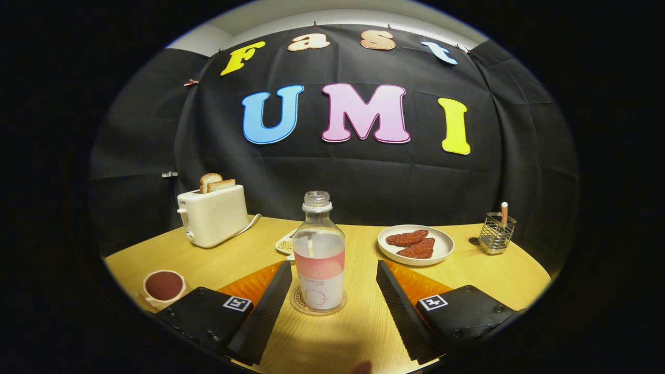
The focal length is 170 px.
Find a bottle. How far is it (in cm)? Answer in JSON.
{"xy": [318, 254], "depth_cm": 14.9}
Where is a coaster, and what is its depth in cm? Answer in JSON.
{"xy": [298, 307], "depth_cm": 18.2}
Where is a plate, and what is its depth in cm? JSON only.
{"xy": [441, 245], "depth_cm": 34.4}
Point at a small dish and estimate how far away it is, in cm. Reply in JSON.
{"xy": [284, 244], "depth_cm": 35.6}
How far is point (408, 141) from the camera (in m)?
0.564
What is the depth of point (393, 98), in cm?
53.6
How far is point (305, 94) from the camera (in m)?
0.576
